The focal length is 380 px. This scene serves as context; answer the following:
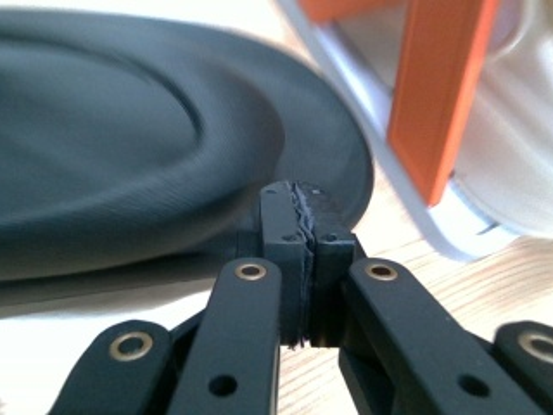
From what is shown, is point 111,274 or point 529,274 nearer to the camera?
point 111,274

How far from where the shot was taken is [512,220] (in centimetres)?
17.1

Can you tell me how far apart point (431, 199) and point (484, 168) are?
1.02 inches

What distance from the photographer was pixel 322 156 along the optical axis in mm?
168

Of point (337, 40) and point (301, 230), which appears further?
point (337, 40)

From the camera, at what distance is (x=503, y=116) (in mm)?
153

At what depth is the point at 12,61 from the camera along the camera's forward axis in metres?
0.14

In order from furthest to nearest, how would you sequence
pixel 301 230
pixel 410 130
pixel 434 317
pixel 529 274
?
pixel 529 274 → pixel 410 130 → pixel 301 230 → pixel 434 317

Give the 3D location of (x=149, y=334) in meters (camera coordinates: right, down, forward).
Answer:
(-0.021, 0.021, 0.060)

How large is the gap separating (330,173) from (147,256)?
87 millimetres

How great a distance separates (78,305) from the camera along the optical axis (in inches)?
4.50

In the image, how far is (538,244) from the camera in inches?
7.83

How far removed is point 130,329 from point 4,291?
0.08m

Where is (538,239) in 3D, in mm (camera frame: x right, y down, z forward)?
(134, 16, 200)

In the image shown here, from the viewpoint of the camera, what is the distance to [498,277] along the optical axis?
0.602 feet

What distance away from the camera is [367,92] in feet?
0.60

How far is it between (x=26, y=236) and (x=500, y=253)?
20.0 cm

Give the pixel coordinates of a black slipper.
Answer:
(76, 147)
